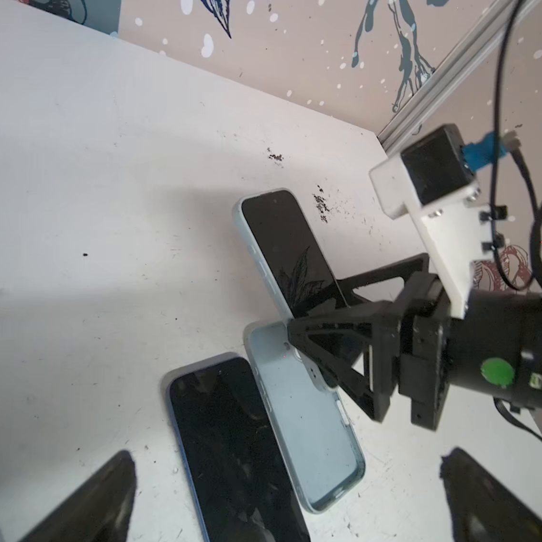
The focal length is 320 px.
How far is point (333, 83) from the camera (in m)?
0.595
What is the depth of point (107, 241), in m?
0.268
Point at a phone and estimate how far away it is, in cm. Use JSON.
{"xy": [256, 533], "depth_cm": 22.4}
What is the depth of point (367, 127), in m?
0.725
